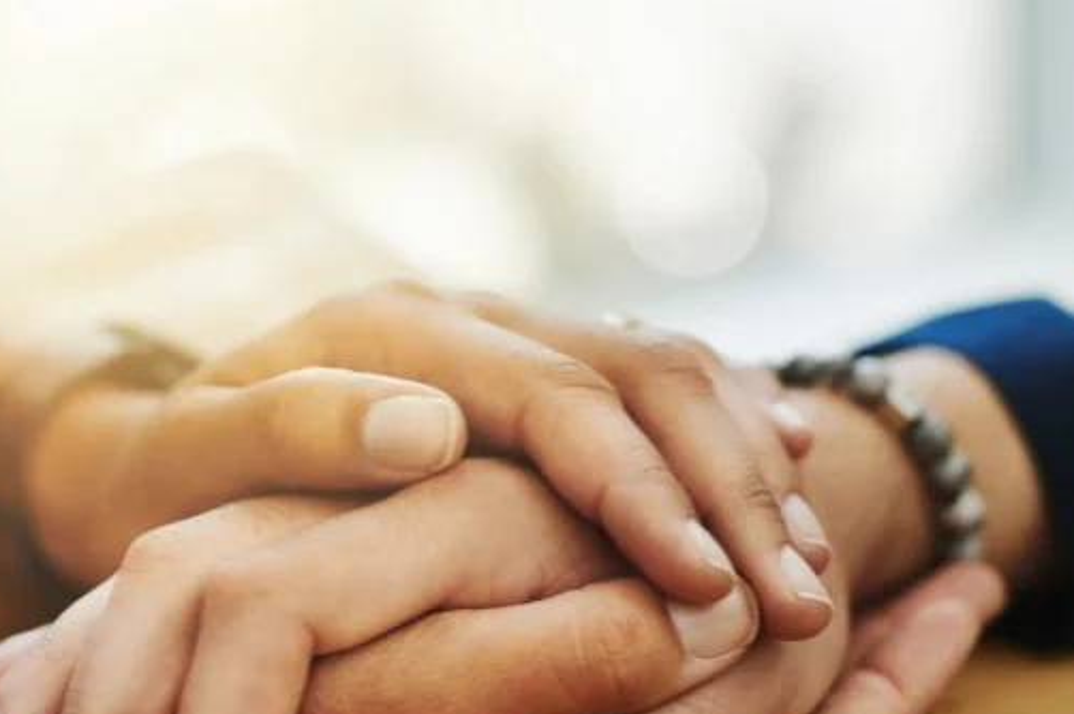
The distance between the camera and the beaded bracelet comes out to 19.3 in.
